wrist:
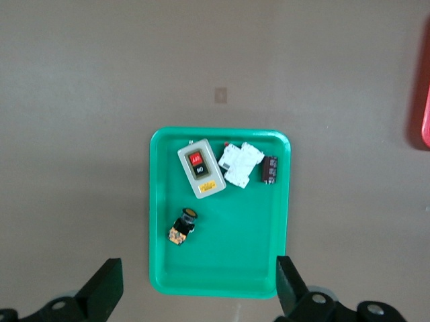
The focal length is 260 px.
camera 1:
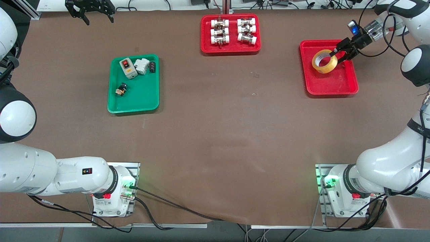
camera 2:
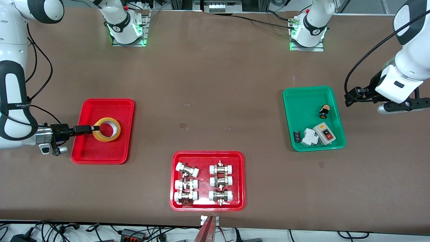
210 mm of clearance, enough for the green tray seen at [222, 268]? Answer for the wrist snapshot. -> no
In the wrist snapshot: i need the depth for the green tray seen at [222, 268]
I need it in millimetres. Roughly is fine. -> 534 mm
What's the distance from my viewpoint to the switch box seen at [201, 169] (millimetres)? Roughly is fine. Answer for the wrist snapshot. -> 462 mm
